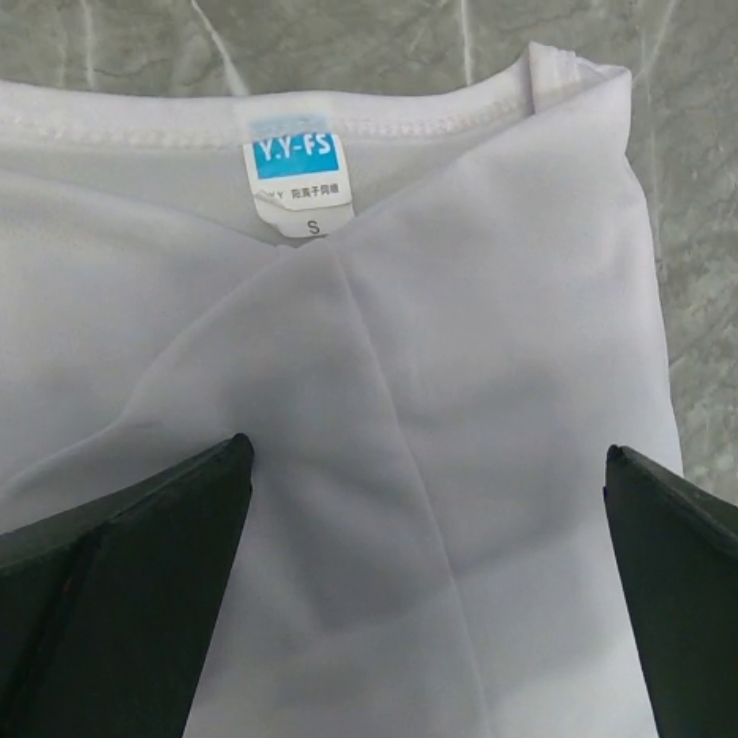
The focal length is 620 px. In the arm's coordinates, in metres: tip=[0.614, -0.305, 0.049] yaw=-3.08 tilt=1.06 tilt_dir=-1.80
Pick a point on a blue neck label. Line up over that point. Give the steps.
Blue neck label: at (294, 166)
Going straight down, the gripper lands at: (398, 455)
Offset right in the image ≈ -0.029 m
Offset up in the image ≈ 0.075 m
Image right, in the arm's axes = (cos(yaw), sin(yaw)) = (cos(-3.08), sin(-3.08)) = (-0.998, -0.062)
Image up, in the arm's axes = (-sin(yaw), cos(yaw)) = (0.062, -0.998)
Move = offset right × image right + offset up × image up = -0.029 × (-0.998, -0.062) + 0.075 × (0.062, -0.998) = (0.034, -0.073) m
Goal = tip + move = (0.614, -0.305) + (0.034, -0.073) = (0.648, -0.378) m
Length of the move = √(0.034² + (-0.073)²) = 0.081 m
Lined up before moving (within 0.02 m)? 0.081 ≥ 0.02, so no
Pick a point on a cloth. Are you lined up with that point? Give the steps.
Cloth: at (421, 364)
Going straight down, the gripper lands at: (398, 455)
Offset right in the image ≈ 0.006 m
Offset up in the image ≈ 0.025 m
Image right, in the arm's axes = (cos(yaw), sin(yaw)) = (cos(-3.08), sin(-3.08)) = (-0.998, -0.062)
Image up, in the arm's axes = (-sin(yaw), cos(yaw)) = (0.062, -0.998)
Move = offset right × image right + offset up × image up = 0.006 × (-0.998, -0.062) + 0.025 × (0.062, -0.998) = (-0.004, -0.025) m
Goal = tip + move = (0.614, -0.305) + (-0.004, -0.025) = (0.610, -0.330) m
Length of the move = √((-0.004)² + (-0.025)²) = 0.025 m
Lined up (within 0.02 m)? 0.025 ≥ 0.02, so no
